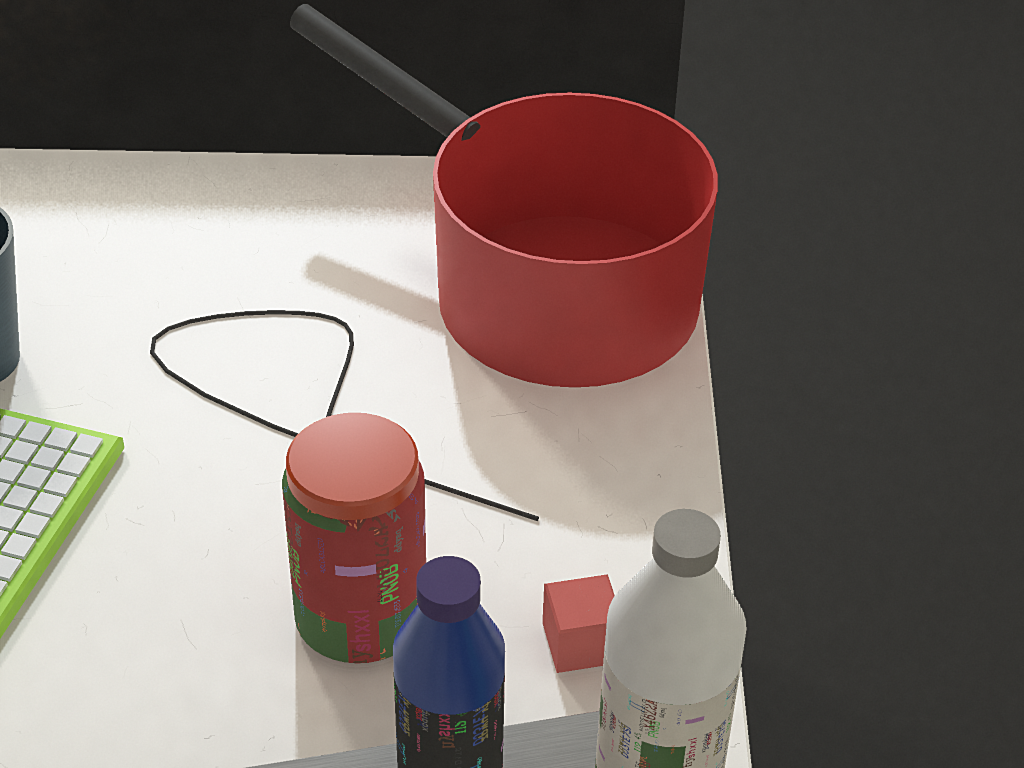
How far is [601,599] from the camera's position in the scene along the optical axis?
1.14 m

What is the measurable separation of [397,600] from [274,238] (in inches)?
16.81

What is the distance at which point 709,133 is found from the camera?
2975mm

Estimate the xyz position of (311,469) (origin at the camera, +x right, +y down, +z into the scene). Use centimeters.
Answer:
(-11.4, 4.8, 106.8)

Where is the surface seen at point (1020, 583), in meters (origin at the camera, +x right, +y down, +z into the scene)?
(0.620, 0.243, 2.297)

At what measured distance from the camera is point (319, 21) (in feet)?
4.63

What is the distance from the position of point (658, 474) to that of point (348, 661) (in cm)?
26.0

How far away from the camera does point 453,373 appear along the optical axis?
1339 mm

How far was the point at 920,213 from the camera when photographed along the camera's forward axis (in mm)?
2833

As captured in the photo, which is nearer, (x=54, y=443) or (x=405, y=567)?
(x=405, y=567)

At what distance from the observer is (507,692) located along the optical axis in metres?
1.13

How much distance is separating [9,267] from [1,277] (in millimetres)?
11

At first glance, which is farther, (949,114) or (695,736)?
(949,114)

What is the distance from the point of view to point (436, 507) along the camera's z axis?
124.3 centimetres

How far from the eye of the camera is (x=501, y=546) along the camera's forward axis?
121.9 centimetres

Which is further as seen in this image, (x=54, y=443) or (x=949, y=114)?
(x=949, y=114)

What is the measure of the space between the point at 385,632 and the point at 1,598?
0.24 m
